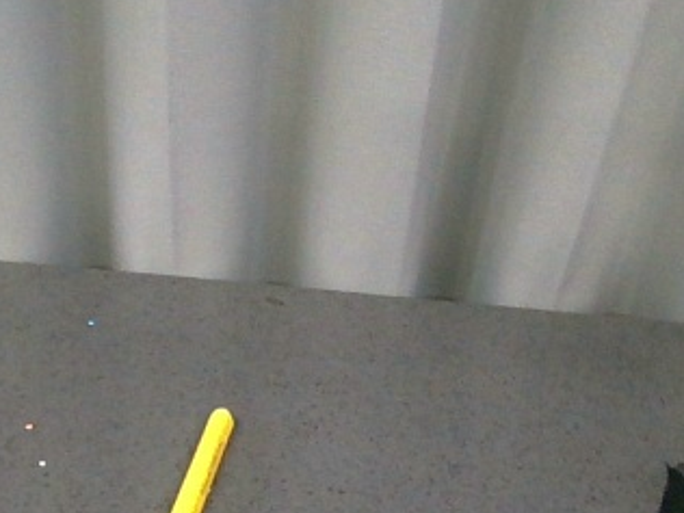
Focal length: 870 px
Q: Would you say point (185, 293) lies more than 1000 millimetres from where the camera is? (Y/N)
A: N
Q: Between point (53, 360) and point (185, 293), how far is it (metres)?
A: About 0.134 metres, straight-line.
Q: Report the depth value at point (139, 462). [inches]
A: It's 19.3 inches away.
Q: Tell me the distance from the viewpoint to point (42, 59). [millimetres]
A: 615 millimetres or so.
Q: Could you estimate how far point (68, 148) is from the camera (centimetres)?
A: It's roughly 65.5 centimetres from the lens.
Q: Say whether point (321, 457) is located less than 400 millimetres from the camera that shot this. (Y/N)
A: N
